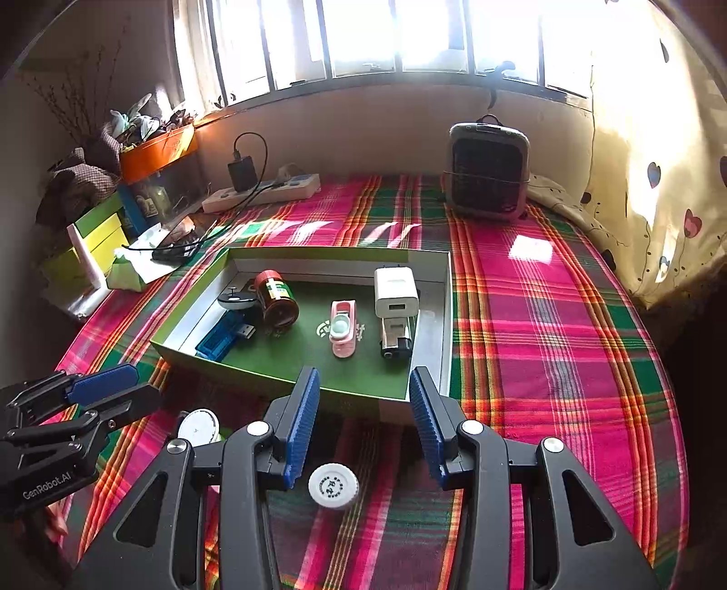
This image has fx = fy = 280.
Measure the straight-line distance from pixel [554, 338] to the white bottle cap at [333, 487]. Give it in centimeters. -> 20.6 centimeters
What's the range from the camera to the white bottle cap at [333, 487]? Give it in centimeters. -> 12.6 centimeters
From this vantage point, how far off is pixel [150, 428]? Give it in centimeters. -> 17.1 centimeters
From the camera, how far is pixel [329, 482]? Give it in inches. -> 5.1 inches
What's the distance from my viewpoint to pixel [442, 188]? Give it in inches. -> 18.1 inches
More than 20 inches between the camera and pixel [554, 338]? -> no
